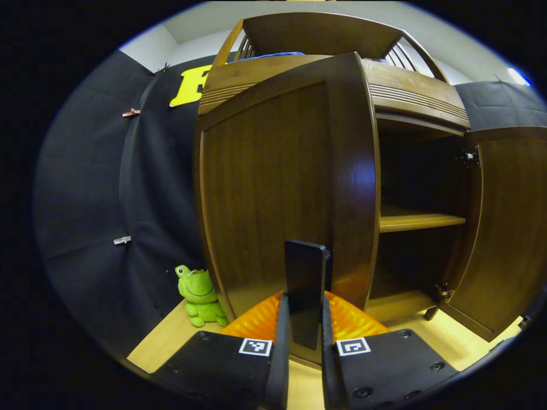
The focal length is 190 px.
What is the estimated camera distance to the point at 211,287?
18.37 inches

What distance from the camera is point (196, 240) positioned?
81.3 cm

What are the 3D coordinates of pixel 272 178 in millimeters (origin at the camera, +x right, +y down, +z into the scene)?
(-1, -31, 186)

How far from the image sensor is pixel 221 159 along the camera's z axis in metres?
0.252

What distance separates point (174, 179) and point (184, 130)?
256 millimetres

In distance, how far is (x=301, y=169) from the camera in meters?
0.160

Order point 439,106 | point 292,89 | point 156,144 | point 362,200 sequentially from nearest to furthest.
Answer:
point 362,200, point 292,89, point 439,106, point 156,144

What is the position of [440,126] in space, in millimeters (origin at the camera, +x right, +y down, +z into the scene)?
(313, -181, 208)

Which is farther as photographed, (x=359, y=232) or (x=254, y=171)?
(x=254, y=171)

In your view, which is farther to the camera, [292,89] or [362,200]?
[292,89]

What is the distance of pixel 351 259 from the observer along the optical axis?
135mm

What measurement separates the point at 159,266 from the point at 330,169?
1.046 meters

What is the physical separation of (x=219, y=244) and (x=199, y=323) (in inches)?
15.93

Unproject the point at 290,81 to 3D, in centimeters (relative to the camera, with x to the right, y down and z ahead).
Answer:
(1.1, -14.4, 14.7)

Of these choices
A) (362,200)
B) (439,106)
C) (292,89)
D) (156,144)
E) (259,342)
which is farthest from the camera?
(156,144)

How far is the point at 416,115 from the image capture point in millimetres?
214

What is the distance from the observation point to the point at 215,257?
12.66 inches

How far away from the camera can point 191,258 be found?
0.834m

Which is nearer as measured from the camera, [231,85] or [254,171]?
[254,171]

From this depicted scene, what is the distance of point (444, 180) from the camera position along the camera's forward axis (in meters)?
0.293

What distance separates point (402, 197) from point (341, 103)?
1.835 ft

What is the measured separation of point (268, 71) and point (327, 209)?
312mm

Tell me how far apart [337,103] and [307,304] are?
0.580 ft
